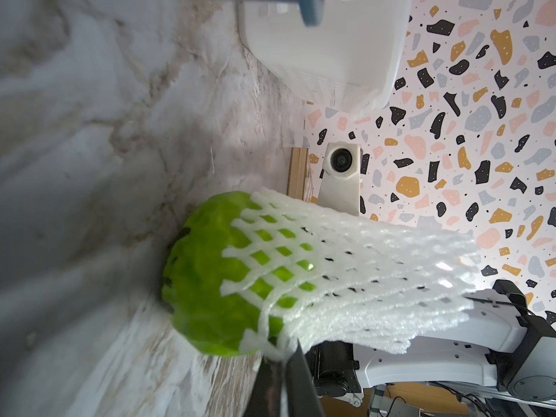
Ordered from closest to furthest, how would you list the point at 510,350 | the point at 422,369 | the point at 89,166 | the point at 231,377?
the point at 89,166
the point at 231,377
the point at 510,350
the point at 422,369

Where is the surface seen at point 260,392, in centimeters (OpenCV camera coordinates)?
(-0.5, 4.9, 6.5)

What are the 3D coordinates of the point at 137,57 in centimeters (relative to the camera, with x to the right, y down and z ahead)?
(-5.1, -5.1, 8.9)

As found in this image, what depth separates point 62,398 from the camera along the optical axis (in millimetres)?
70

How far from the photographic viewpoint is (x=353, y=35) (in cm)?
13.7

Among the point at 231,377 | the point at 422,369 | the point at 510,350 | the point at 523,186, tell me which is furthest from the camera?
the point at 523,186

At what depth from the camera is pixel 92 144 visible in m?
0.075

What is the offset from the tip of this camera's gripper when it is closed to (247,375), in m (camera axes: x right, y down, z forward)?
(-0.037, 0.123, 0.166)

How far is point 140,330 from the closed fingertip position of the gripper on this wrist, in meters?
0.062

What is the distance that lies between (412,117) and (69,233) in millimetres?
701

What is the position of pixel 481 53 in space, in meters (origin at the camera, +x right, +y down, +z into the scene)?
(0.477, -0.339, 0.541)

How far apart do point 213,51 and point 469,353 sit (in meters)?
0.433

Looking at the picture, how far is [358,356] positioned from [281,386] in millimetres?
374

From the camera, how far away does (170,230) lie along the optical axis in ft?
0.371

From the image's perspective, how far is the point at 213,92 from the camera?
14.3cm

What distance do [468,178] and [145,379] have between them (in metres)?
0.765

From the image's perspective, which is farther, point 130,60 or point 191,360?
point 191,360

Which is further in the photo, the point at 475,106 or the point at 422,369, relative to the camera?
the point at 475,106

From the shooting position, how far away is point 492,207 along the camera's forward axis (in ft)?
1.984

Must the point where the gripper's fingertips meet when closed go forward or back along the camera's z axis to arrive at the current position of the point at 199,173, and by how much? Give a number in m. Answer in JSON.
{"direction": "forward", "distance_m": 0.042}

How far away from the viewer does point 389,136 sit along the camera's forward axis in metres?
0.613

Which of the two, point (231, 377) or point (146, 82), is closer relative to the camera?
point (146, 82)

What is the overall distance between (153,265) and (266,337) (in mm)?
60

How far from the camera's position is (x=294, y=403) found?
0.199 feet

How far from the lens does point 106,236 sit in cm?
8.1

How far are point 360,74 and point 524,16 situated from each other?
68.9 centimetres

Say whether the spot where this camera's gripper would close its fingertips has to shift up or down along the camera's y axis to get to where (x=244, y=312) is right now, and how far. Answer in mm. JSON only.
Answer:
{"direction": "up", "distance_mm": 20}
